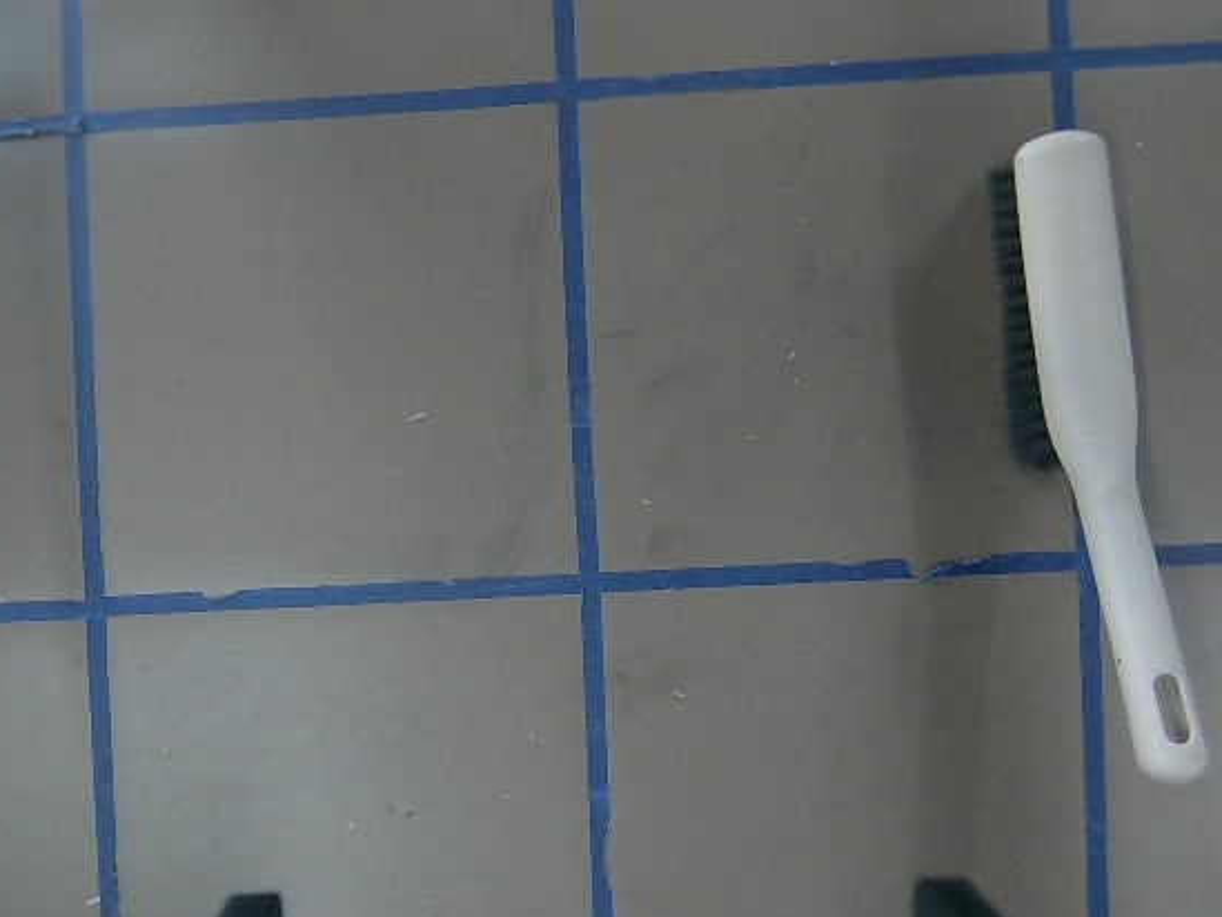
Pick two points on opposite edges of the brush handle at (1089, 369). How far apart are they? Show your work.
True span ≈ 26.9 cm
Endpoints: (1050, 134), (1157, 777)
Span in the image = sqrt((1157 - 1050)^2 + (777 - 134)^2) = 652 px
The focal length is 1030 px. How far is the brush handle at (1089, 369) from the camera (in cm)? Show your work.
Depth = focal length * true span / span in the image = 1030 * 26.9 / 652 = 42.5 cm
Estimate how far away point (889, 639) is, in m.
0.494
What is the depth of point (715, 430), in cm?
49.5
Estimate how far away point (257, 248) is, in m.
0.500
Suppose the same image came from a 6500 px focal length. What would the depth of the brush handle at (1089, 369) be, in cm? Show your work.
Depth = focal length * true span / span in the image = 6500 * 26.9 / 652 = 268.2 cm
